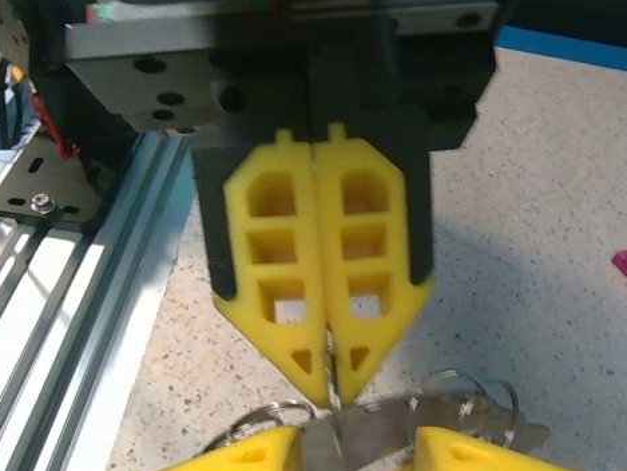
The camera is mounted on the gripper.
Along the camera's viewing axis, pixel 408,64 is 13.5 centimeters out.
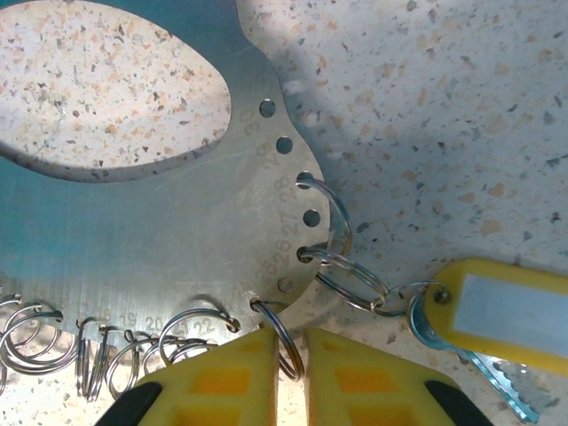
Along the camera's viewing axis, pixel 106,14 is 10.1 centimeters out.
